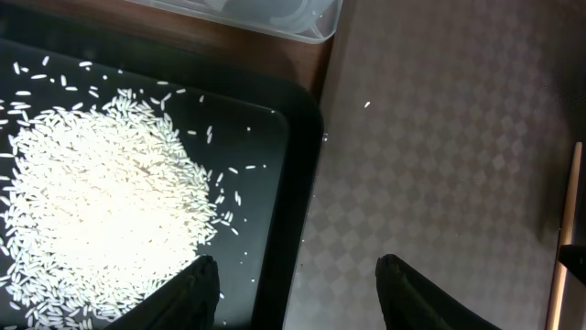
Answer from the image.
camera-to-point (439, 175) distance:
242 mm
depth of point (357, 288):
224 mm
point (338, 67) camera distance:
215 mm
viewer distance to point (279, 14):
198 mm
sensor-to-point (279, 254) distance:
198 mm
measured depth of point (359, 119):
221 mm
